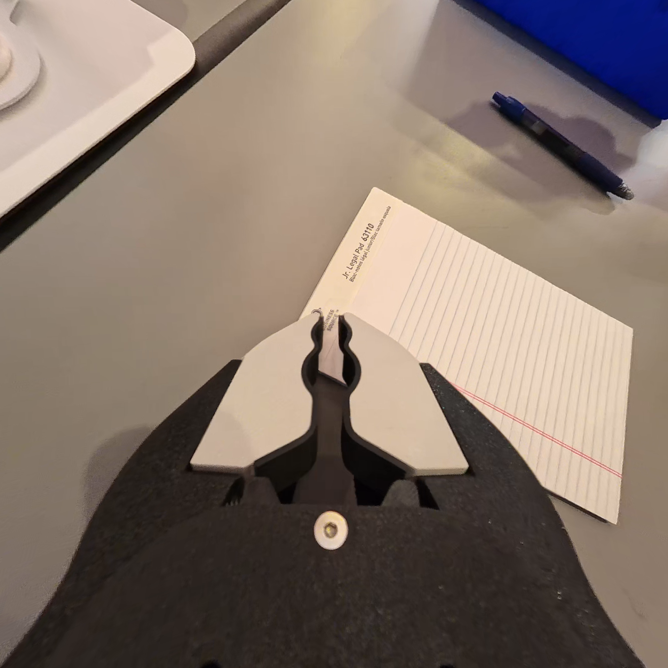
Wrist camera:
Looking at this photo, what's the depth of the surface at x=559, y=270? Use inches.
7.9 inches
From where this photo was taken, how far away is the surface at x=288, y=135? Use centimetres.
18.8 centimetres
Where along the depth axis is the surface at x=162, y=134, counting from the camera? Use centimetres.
17.0 centimetres
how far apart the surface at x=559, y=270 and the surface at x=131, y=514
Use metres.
0.261 metres
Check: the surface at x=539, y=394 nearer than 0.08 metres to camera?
No
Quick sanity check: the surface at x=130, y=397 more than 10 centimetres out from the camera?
Yes
